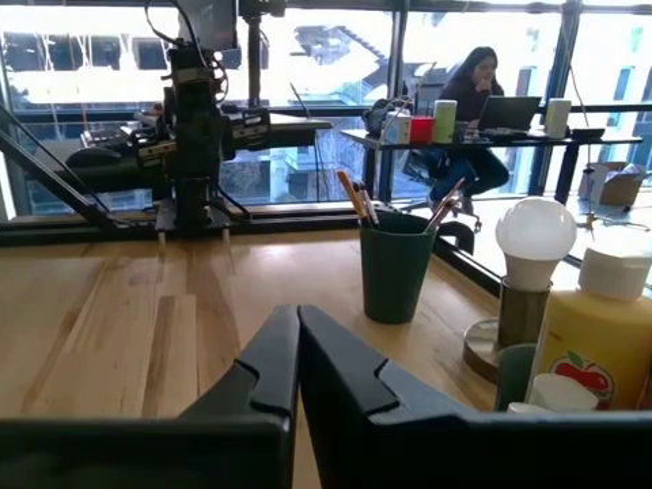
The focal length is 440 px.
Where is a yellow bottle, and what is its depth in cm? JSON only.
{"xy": [603, 321], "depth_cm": 21.3}
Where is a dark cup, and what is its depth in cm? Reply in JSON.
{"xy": [395, 245], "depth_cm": 43.6}
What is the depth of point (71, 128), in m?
3.461
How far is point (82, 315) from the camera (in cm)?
50.0
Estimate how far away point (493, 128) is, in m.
2.640
